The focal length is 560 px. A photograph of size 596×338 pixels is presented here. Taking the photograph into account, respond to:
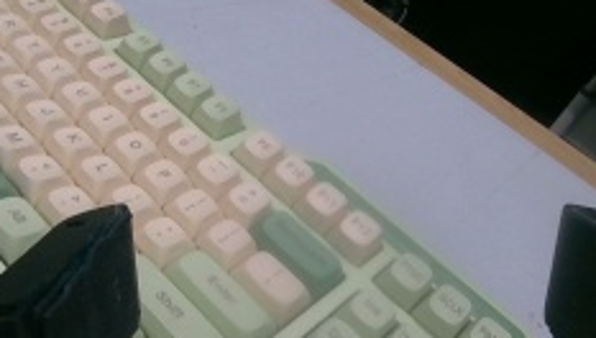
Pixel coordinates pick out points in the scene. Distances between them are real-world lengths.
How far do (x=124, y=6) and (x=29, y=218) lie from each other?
0.763 feet

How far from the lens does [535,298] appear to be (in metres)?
0.29

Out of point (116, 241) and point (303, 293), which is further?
point (303, 293)

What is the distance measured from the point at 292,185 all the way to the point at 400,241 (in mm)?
53

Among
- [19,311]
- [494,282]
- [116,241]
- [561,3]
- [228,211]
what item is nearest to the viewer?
[19,311]

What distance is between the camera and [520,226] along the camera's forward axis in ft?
1.12

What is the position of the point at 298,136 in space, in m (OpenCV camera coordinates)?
(0.000, -0.018, 0.331)

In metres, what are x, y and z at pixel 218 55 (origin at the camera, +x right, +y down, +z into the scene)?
(-0.052, -0.074, 0.373)

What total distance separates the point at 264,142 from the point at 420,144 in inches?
6.28

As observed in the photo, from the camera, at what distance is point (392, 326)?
0.655 ft

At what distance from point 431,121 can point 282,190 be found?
0.20 m

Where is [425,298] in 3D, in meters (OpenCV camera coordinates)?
(0.050, 0.050, 0.212)

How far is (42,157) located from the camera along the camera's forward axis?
20.7 cm

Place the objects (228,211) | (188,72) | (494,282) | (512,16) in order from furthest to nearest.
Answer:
(512,16)
(494,282)
(188,72)
(228,211)

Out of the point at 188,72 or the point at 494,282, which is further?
the point at 494,282

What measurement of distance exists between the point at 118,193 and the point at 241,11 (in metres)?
0.27

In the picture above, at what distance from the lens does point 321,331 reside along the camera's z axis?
186 mm

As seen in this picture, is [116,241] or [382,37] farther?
[382,37]

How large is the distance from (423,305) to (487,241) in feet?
0.41

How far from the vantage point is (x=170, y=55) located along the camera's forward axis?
0.895 ft

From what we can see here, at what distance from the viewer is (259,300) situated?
192 mm

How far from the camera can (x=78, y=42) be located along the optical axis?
10.35 inches

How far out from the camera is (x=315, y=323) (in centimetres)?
19.4
